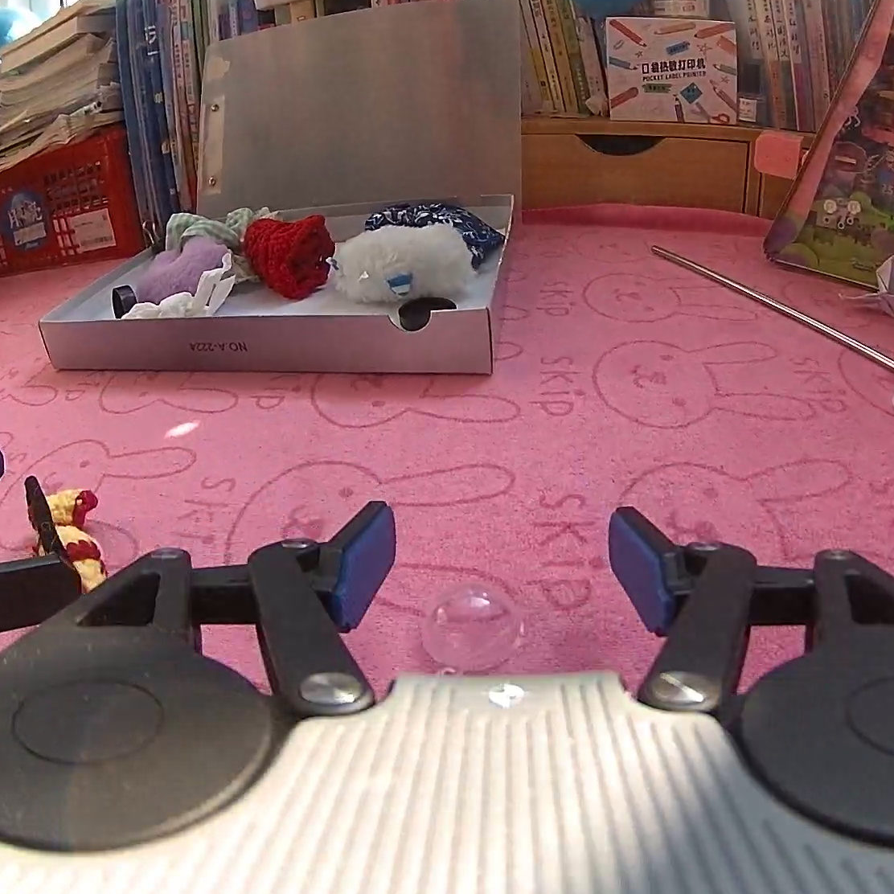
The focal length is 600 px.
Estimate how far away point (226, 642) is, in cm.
15.5
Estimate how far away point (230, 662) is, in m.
0.150
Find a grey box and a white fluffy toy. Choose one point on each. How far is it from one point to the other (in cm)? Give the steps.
Grey box: at (346, 116), depth ≈ 48.4 cm
White fluffy toy: at (391, 264), depth ≈ 34.1 cm
Offset in the image plane ≈ 18.1 cm
Depth offset = 48.4 − 34.1 = 14.3 cm
Straight-line distance = √(offset in the image plane² + depth offset²) = √(18.1² + 14.3²) = 23.1 cm
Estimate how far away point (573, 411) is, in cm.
26.3
